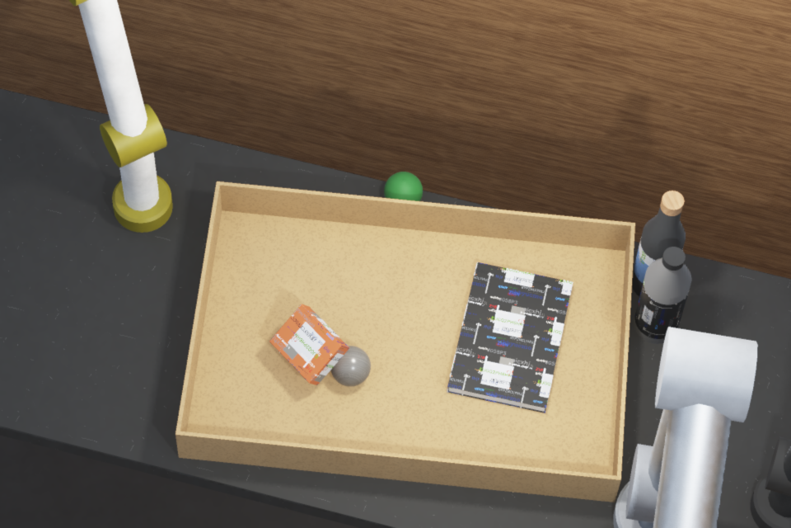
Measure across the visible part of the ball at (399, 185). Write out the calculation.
Real size ≈ 5.2 cm
Endpoints: (386, 184), (422, 187)
Size in the image = √((422 − 386)² + (187 − 184)²) = 36 px
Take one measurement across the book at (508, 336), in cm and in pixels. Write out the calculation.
Real size ≈ 13.9 cm
Endpoints: (462, 326), (558, 347)
Size in the image = √((558 − 462)² + (347 − 326)²) = 98 px
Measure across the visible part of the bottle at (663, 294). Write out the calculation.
Real size ≈ 6.1 cm
Endpoints: (642, 289), (685, 300)
Size in the image = √((685 − 642)² + (300 − 289)²) = 44 px
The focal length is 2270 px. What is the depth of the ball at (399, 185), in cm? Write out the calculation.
Depth = focal length × real size / size in the image = 2270 × 5.2 / 36 = 327.9 cm
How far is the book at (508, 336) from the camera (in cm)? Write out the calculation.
Depth = focal length × real size / size in the image = 2270 × 13.9 / 98 = 322.0 cm
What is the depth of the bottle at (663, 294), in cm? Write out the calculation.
Depth = focal length × real size / size in the image = 2270 × 6.1 / 44 = 314.7 cm
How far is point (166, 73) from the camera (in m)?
3.925
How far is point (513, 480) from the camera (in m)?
3.067
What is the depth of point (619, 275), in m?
3.266
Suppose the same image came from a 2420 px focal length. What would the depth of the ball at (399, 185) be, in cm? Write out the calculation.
Depth = focal length × real size / size in the image = 2420 × 5.2 / 36 = 349.6 cm
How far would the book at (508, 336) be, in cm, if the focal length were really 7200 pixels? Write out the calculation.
Depth = focal length × real size / size in the image = 7200 × 13.9 / 98 = 1021.2 cm
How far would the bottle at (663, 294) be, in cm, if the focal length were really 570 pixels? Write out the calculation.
Depth = focal length × real size / size in the image = 570 × 6.1 / 44 = 79.0 cm
